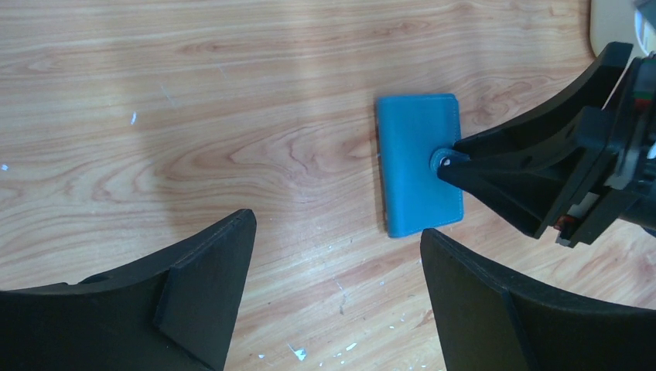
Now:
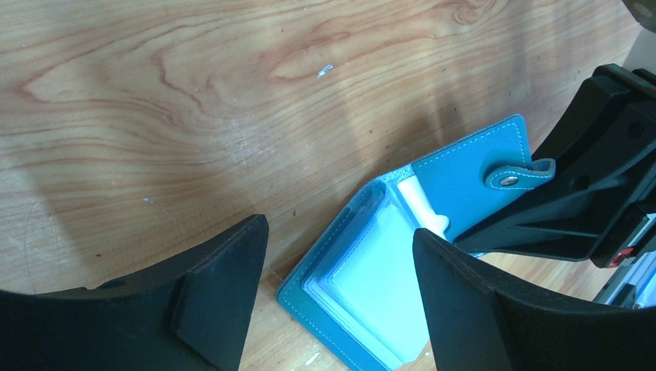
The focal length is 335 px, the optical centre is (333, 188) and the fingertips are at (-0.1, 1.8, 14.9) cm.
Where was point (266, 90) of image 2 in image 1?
[343, 163]
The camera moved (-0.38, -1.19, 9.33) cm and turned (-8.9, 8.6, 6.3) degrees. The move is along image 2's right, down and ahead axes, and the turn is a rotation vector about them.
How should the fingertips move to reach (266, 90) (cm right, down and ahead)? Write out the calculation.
In image 1: (343, 163)
Lens distortion: small
Without the rotation = (343, 163) rotated by (8.9, -8.6, -6.3) degrees = (286, 111)
Shift in y = 111 − 90 = 21 px
Pixels from centre = 111 − 188 = -77 px
Depth = (focal length × move down − pixels from centre × move ahead) ÷ shift = (335 × (-1.19) − (-77) × 9.33) ÷ 21 = (-398.65 − (-718.41)) ÷ 21 = 319.76 ÷ 21 = 15.2 cm
Right of the camera = (x − centre x) × depth ÷ focal length = (266 − 333) × 15.2 ÷ 335 = -3.0 cm
Down from the camera = (y − centre y) × depth ÷ focal length = (90 − 188) × 15.2 ÷ 335 = -4.4 cm
Offset = (right, down, depth) − fingertips = (-3.0, -4.4, 15.2) − (-0.1, 1.8, 14.9) = (-2.9, -6.2, 0.3) cm
Would closing now pinch that exact spot? no
